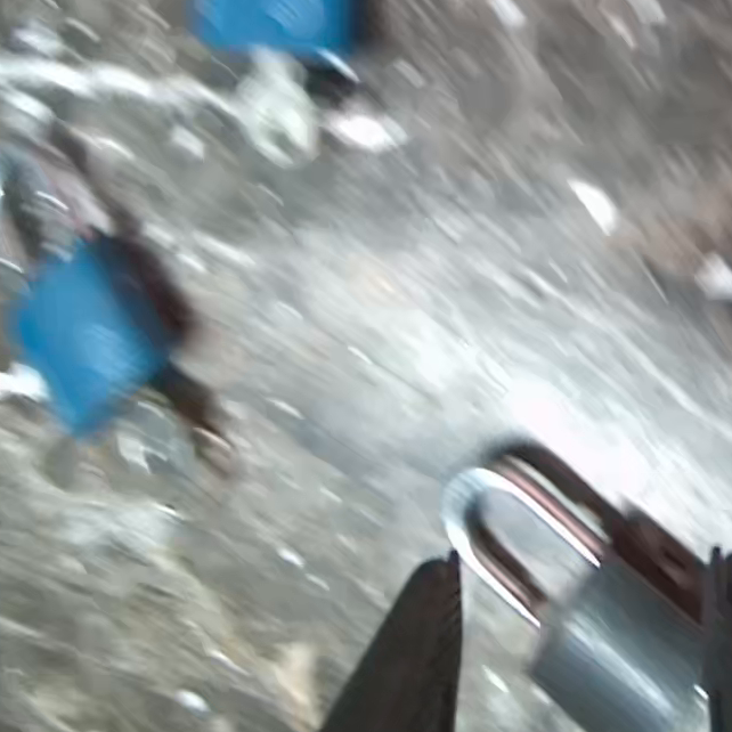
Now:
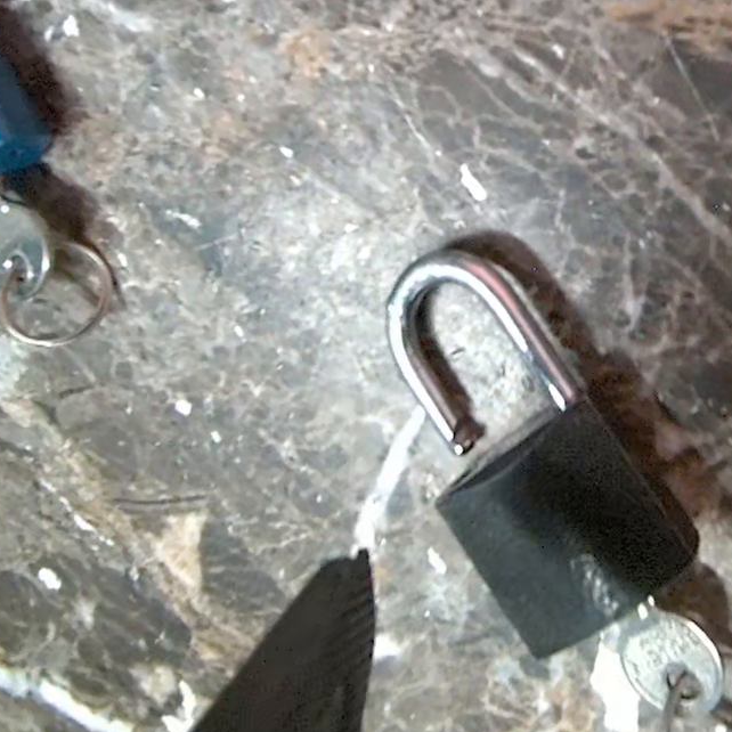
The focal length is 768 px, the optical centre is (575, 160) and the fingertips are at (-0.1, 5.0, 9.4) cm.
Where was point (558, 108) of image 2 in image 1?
[562, 315]
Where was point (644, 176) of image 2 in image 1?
[632, 366]
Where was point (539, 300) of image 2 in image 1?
[564, 487]
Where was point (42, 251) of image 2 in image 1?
[175, 436]
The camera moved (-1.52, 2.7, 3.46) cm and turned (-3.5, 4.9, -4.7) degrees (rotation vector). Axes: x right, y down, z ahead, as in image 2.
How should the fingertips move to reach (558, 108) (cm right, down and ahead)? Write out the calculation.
Match in image 1: (562, 315)
Lens distortion: small, but non-square pixels can throw off triangulation
Depth by eye: about 12.1 cm
Right of the camera = (x - centre x) * depth / focal length = (558 - 575) * 12.1 / 768 = -0.3 cm
Down from the camera = (y - centre y) * depth / focal length = (108 - 160) * 12.1 / 768 = -0.8 cm
From the fingertips = (right, down, depth) - fingertips = (-0.3, -0.8, 12.1) - (-0.1, 5.0, 9.4) = (-0.2, -5.8, 2.7) cm
If I closed now, would that point be between the fingertips? no
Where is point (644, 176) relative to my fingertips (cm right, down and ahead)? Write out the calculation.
Match in image 1: (632, 366)
Lens distortion: small, but non-square pixels can throw off triangulation
Depth by eye: about 11.9 cm
Right of the camera = (x - centre x) * depth / focal length = (644 - 575) * 11.9 / 768 = 1.1 cm
Down from the camera = (y - centre y) * depth / focal length = (176 - 160) * 11.9 / 768 = 0.2 cm
From the fingertips = (right, down, depth) - fingertips = (1.1, 0.2, 11.9) - (-0.1, 5.0, 9.4) = (1.2, -4.8, 2.5) cm
If I closed now, would that point be between the fingertips? no
